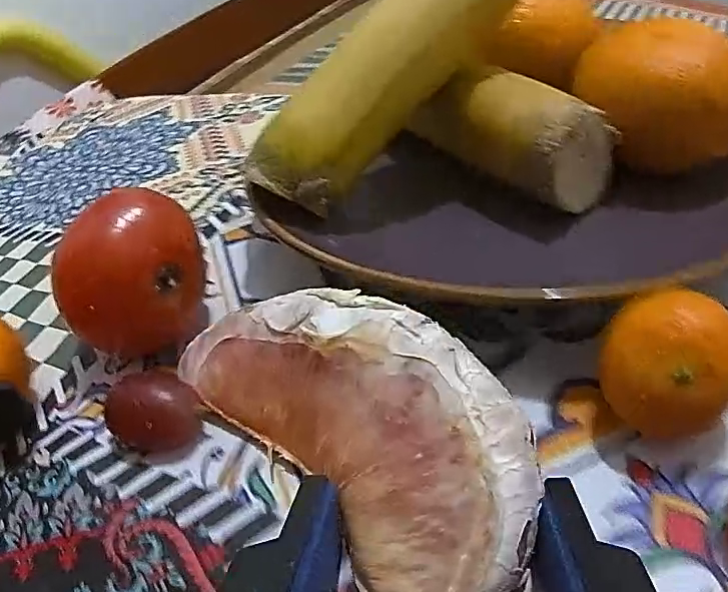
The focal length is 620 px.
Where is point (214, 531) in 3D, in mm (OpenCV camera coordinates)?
(-35, 52, 131)

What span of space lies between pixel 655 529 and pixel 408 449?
5.6cm

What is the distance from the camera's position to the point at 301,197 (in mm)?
178

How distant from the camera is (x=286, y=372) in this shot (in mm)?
141

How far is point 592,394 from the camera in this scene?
14.4 centimetres

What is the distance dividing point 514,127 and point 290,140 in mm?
65

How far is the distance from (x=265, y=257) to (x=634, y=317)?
128 mm

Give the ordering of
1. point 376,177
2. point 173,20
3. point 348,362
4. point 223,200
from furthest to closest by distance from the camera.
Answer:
point 173,20 → point 223,200 → point 376,177 → point 348,362

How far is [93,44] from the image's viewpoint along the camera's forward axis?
53.61 inches

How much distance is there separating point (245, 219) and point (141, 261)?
0.079 metres

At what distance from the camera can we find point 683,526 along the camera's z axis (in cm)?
11.3

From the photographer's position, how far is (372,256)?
17.0 centimetres

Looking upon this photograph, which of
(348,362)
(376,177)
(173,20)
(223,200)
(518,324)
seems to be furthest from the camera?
(173,20)

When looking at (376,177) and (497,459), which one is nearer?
(497,459)

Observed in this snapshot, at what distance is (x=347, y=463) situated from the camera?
123 millimetres

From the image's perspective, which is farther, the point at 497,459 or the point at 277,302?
the point at 277,302

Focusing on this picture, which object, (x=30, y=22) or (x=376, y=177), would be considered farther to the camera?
(x=30, y=22)

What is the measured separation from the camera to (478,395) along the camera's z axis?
11.7 cm

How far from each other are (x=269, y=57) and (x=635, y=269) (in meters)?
0.958

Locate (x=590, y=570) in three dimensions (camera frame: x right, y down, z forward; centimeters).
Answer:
(3.4, 4.1, 8.2)

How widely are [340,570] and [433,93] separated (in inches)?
5.91

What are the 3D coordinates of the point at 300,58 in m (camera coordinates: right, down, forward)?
(-0.108, -0.385, 0.953)

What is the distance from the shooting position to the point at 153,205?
0.169 metres
